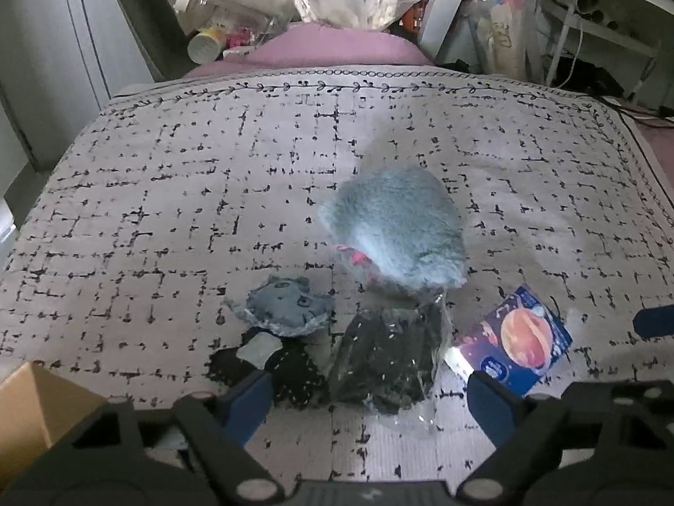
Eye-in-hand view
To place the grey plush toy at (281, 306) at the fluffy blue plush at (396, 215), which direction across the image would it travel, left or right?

right

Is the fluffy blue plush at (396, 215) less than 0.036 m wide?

no

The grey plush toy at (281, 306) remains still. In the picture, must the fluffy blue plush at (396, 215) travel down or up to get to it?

down

